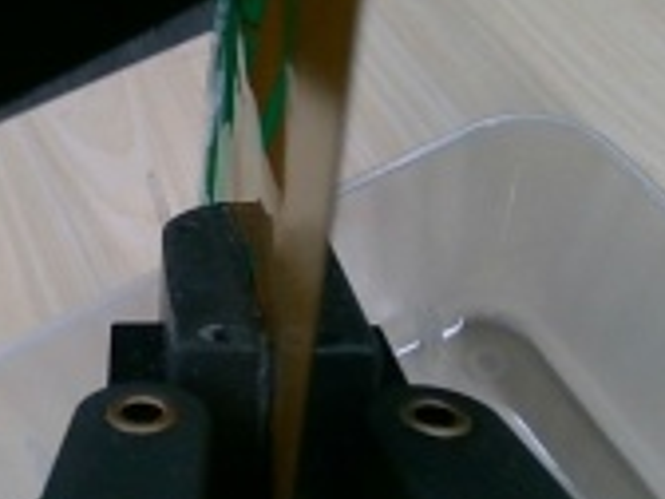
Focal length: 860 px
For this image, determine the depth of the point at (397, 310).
0.296 m.
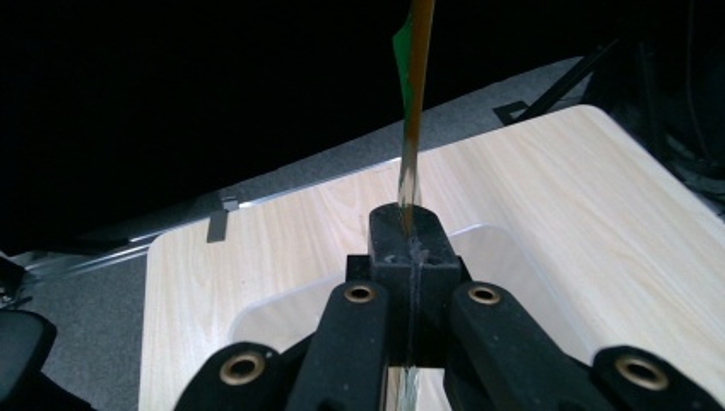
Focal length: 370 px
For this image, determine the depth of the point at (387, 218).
0.103 m.
